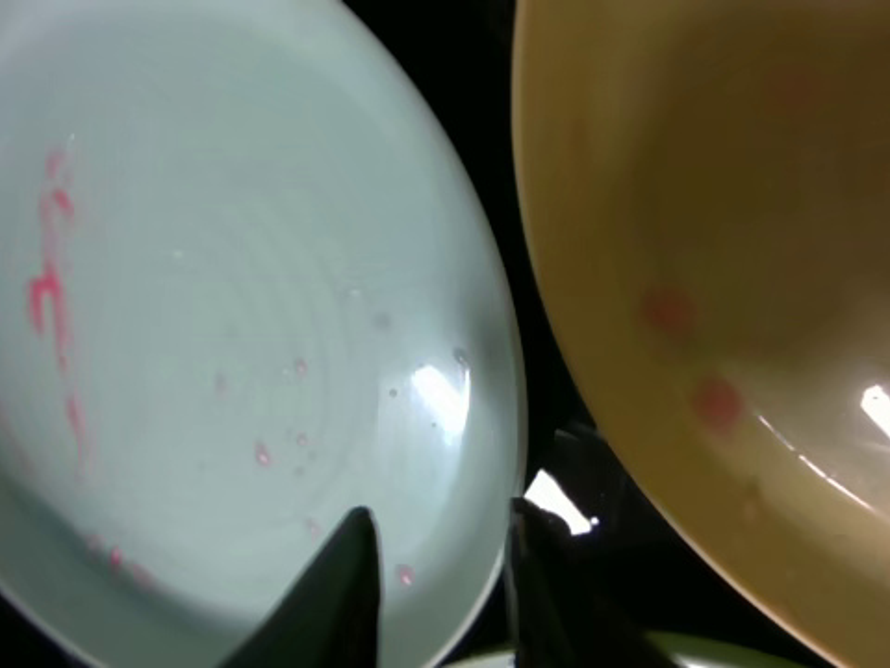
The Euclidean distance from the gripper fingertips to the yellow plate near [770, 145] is 8.1 centimetres.
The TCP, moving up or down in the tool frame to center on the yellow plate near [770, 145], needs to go 5.9 centimetres up.
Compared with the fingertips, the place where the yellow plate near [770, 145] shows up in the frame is higher.
